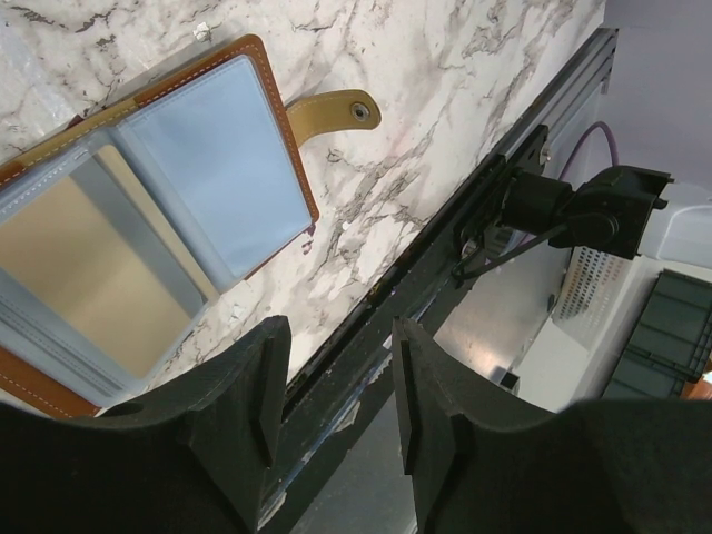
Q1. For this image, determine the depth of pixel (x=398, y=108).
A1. 0.292 meters

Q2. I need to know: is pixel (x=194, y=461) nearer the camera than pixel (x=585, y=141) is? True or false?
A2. true

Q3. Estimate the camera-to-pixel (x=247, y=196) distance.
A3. 0.203 meters

